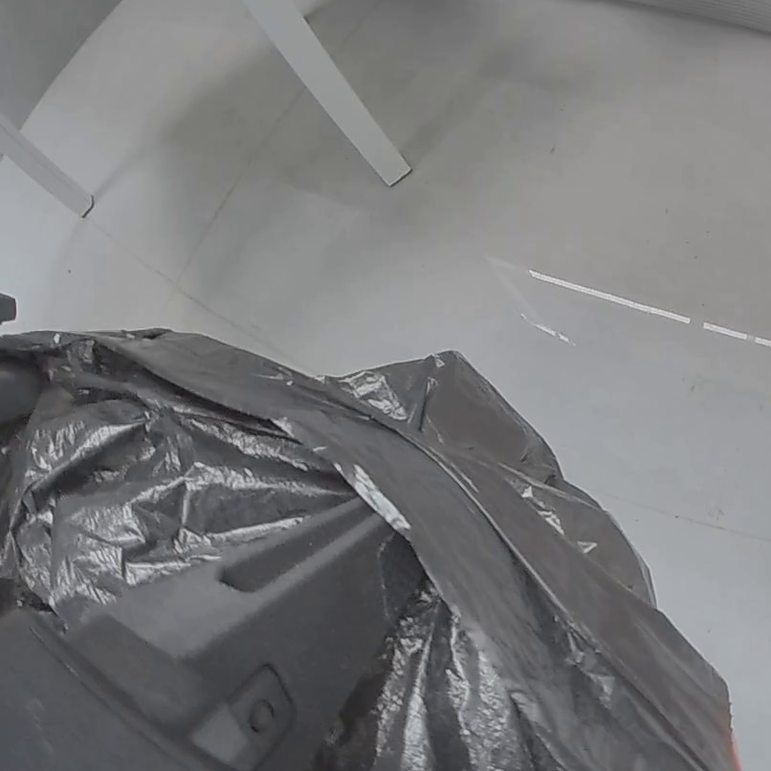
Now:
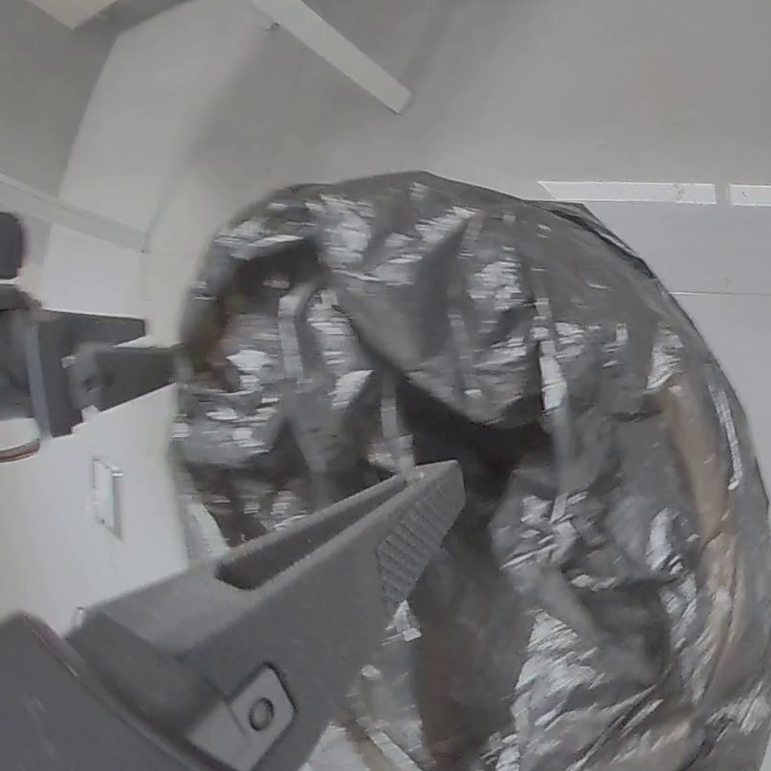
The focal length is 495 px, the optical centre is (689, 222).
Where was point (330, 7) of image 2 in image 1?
[360, 34]
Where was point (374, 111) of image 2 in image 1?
[365, 170]
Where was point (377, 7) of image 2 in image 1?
[407, 53]
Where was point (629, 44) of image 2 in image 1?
[671, 192]
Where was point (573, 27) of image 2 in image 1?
[613, 151]
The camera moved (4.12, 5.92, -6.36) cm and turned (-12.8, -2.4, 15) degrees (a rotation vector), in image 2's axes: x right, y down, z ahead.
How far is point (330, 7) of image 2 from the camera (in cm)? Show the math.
Match in image 1: (360, 34)
Lens distortion: too large to triangulate
Depth ~ 53.4 cm
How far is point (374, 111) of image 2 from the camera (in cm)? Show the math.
Match in image 1: (365, 170)
Lens distortion: too large to triangulate
Depth ~ 47.3 cm
